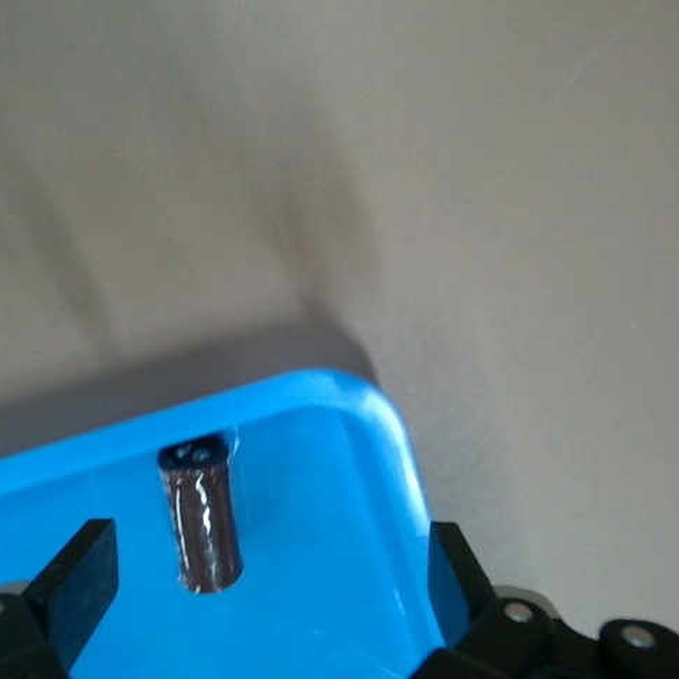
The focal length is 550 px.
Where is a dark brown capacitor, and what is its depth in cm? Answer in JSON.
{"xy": [194, 466], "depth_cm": 22.1}
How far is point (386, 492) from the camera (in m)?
0.227
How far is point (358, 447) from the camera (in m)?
0.236
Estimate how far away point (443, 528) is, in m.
0.144
